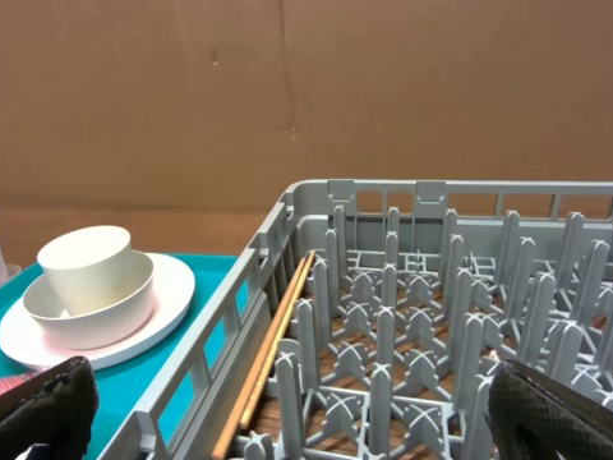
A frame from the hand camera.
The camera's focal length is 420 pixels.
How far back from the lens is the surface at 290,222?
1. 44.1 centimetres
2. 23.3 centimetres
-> 1.
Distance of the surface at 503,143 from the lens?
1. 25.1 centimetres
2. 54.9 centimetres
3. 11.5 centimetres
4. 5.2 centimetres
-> 2.
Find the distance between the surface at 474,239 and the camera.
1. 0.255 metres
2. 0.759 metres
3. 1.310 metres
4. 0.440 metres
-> 4.
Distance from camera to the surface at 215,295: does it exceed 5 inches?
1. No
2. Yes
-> 2.
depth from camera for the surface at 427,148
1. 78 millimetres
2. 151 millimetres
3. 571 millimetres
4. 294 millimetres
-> 3.
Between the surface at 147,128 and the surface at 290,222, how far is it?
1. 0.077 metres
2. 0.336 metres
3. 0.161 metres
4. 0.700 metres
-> 2.
